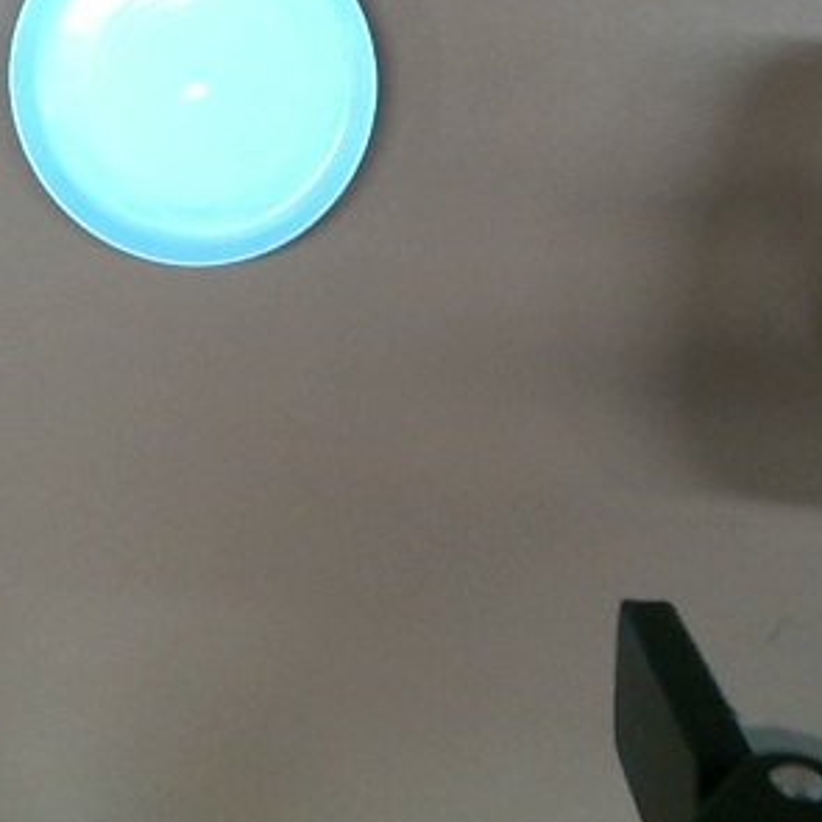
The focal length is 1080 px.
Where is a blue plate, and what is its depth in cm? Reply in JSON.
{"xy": [193, 51], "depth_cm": 55.4}
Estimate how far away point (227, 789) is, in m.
0.638
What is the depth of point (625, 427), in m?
0.602
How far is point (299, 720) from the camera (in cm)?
63.0
